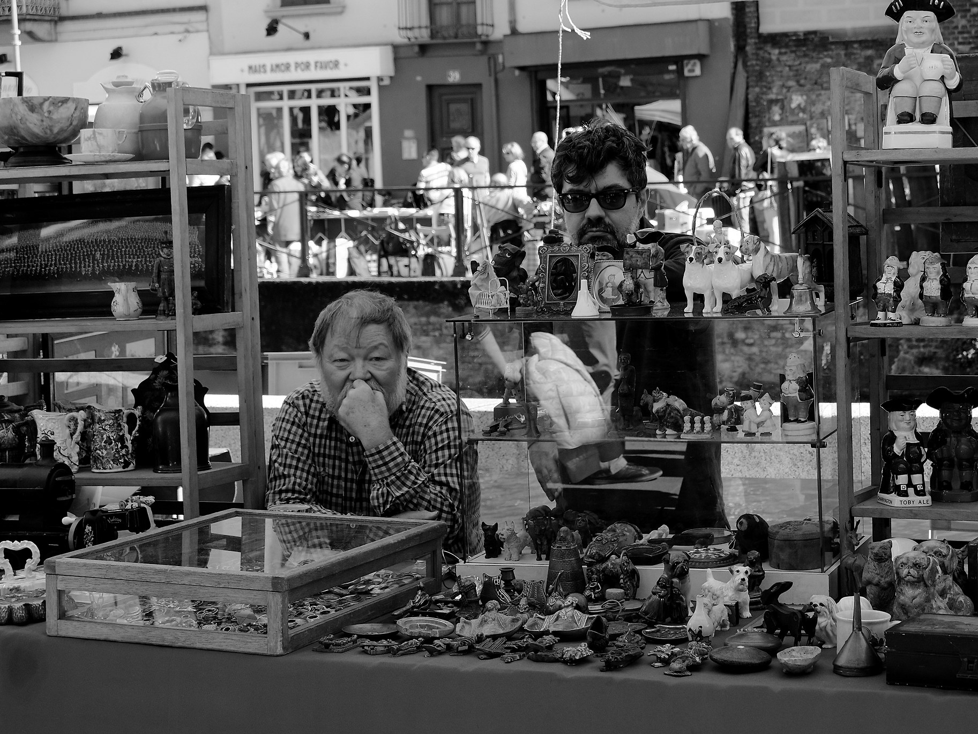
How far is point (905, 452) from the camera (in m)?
3.550
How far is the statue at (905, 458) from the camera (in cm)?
359.1
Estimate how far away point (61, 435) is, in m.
4.136
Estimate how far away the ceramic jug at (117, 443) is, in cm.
443.3
